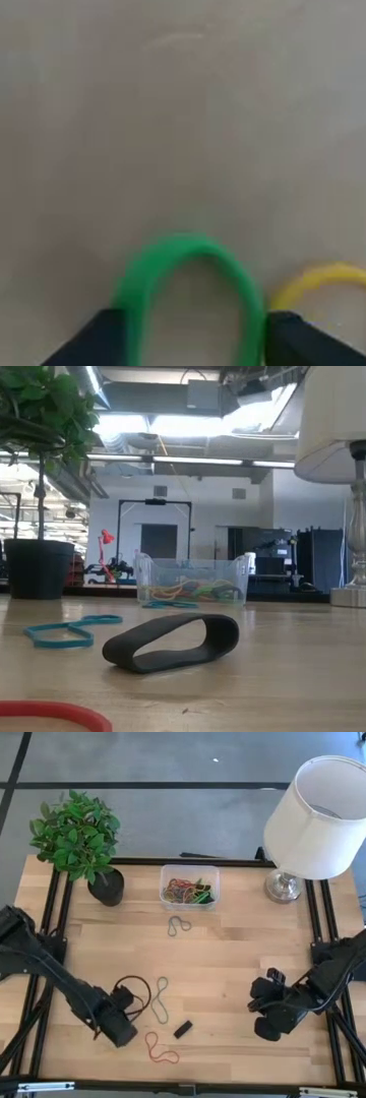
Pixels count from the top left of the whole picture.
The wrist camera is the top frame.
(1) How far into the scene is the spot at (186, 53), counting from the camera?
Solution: Its depth is about 92 mm.
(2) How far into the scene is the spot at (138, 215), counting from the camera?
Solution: Its depth is about 96 mm.
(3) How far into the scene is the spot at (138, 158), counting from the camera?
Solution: Its depth is about 94 mm.
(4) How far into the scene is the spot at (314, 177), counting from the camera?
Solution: Its depth is about 99 mm.
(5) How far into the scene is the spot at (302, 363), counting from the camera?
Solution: Its depth is about 87 mm.
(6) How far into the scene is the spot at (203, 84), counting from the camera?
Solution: Its depth is about 94 mm.
